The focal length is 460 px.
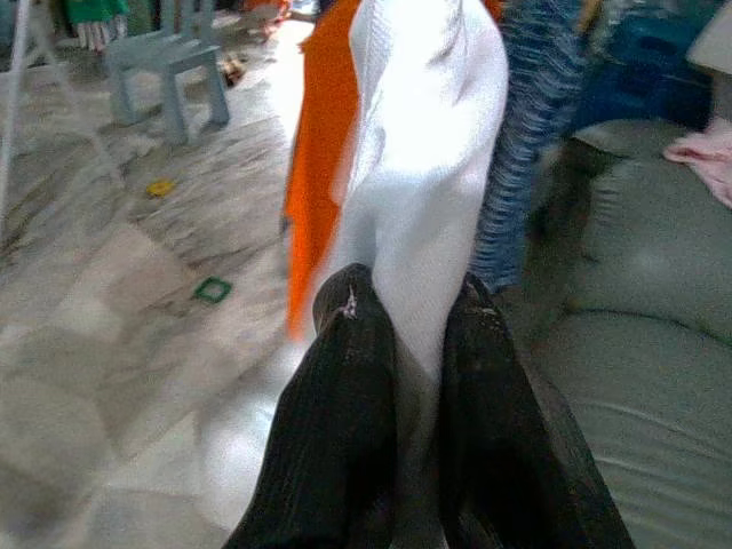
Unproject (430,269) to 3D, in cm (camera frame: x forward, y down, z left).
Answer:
(7.3, 0.0, -1.0)

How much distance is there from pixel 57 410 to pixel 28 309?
0.30m

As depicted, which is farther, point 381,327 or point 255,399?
point 255,399

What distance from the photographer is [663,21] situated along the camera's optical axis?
0.84 metres

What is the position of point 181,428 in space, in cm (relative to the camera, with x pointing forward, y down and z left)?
(85.8, 29.1, 33.9)

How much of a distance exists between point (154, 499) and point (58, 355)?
0.38 metres

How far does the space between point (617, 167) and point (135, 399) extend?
0.95 m

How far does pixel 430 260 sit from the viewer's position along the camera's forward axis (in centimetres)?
7.3

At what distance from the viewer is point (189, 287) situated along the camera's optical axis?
1.11 m

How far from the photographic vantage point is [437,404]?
0.07 metres

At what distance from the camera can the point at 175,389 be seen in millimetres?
910

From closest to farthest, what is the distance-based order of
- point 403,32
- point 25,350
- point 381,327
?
1. point 381,327
2. point 403,32
3. point 25,350

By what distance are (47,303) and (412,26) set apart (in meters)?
1.21

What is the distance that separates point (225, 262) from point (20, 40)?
681 mm

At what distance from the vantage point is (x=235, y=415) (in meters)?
0.88

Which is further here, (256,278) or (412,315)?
(256,278)

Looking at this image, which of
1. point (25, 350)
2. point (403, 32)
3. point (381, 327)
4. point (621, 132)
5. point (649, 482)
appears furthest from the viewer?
point (25, 350)

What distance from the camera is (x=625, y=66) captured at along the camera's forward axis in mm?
905

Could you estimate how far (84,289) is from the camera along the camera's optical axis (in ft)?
3.58

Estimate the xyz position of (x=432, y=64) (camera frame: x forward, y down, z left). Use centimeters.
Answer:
(9.2, -4.1, -1.3)

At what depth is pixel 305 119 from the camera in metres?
0.57

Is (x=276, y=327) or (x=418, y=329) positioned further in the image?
(x=276, y=327)
